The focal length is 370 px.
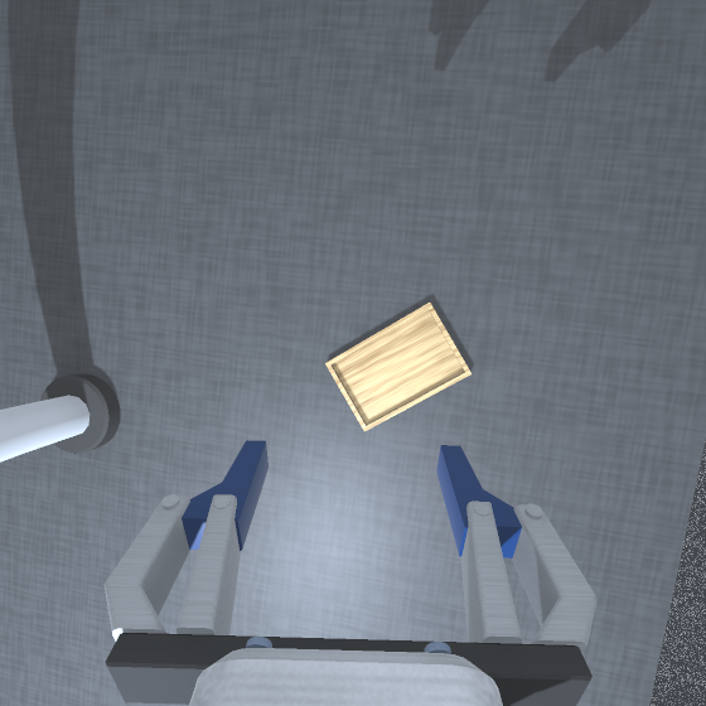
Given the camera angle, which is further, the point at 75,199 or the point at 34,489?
the point at 34,489

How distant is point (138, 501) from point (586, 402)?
50.2cm

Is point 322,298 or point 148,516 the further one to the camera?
point 148,516

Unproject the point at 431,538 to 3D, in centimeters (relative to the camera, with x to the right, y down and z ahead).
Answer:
(8.3, 19.6, 38.7)

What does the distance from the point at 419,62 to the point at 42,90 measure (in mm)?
419

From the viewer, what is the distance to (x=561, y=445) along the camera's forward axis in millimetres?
362

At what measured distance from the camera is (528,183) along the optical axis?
35.0 cm

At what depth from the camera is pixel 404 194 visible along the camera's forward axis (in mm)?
367

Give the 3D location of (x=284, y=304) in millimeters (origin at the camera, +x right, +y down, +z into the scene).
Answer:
(-73, -52, 392)

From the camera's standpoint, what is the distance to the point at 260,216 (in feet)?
1.28

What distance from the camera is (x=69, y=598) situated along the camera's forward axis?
45.7 centimetres

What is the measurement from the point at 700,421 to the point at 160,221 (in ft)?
1.90

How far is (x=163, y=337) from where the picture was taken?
41.5 cm

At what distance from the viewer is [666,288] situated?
0.34 m

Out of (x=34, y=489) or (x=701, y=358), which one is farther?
(x=34, y=489)

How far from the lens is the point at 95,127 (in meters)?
0.41

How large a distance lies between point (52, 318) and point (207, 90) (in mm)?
313
